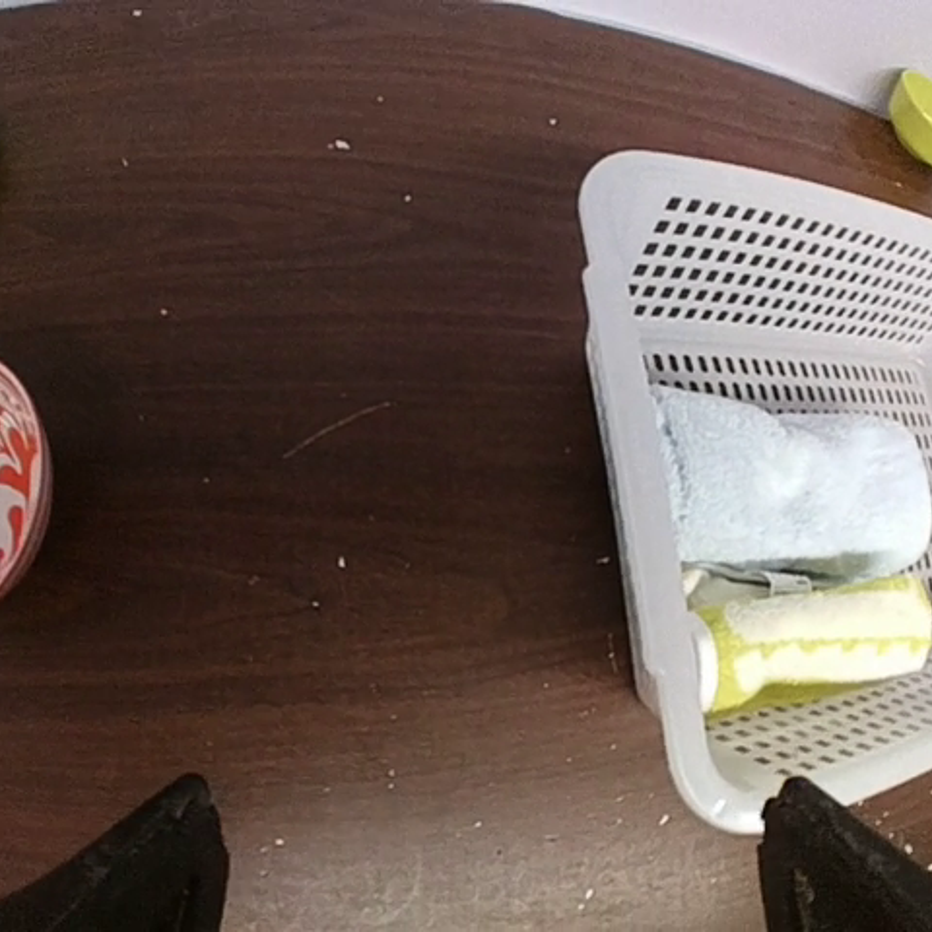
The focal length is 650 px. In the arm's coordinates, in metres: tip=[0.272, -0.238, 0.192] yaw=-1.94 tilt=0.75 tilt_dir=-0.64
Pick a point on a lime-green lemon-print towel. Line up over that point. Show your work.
Lime-green lemon-print towel: at (865, 632)
Where the gripper would land: (386, 730)
Offset right in the image ~ 0.187 m
Offset up in the image ~ 0.037 m
Image right, in the arm's axes = (cos(yaw), sin(yaw)) = (cos(-1.94), sin(-1.94)) = (-0.361, -0.933)
Image up, in the arm's axes = (-sin(yaw), cos(yaw)) = (0.933, -0.361)
Move = offset right * image right + offset up * image up = 0.187 * (-0.361, -0.933) + 0.037 * (0.933, -0.361) = (-0.033, -0.188) m
Target = tip + move = (0.272, -0.238) + (-0.033, -0.188) = (0.239, -0.426) m
Distance to move = sqrt((-0.033)**2 + (-0.188)**2) = 0.191 m
Lined up before moving (within 0.02 m)? 0.191 >= 0.02, so no
